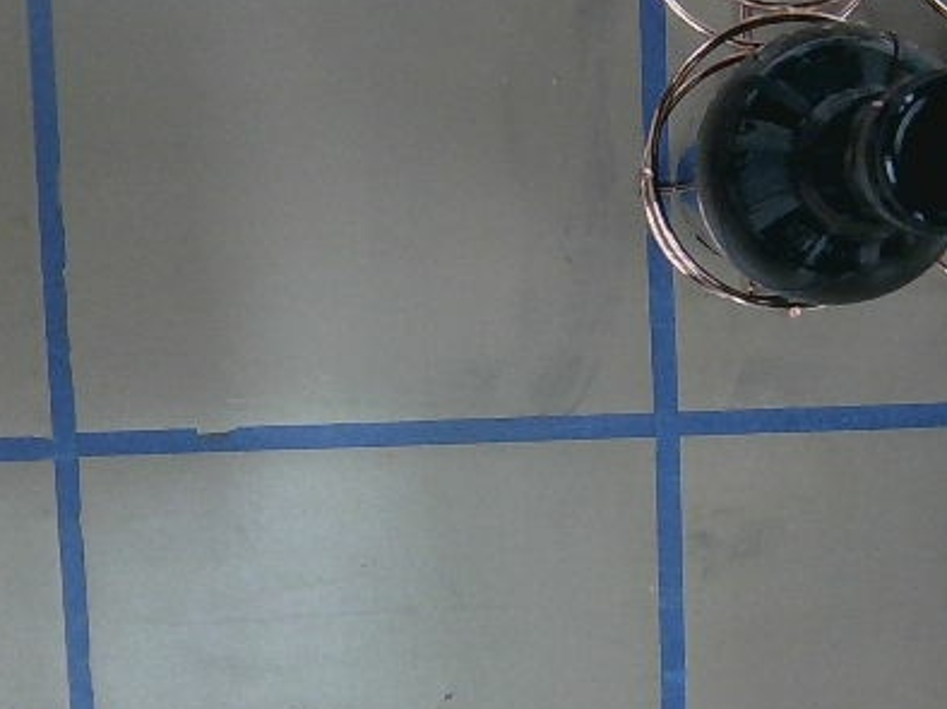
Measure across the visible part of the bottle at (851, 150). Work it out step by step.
Real size: about 6.8 cm
Edge pixels: (770, 45), (936, 260)
Size in pixels = sqrt((936 - 770)^2 + (260 - 45)^2) = 272 px
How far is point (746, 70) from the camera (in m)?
0.28
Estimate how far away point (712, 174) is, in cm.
28.0
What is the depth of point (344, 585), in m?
0.45
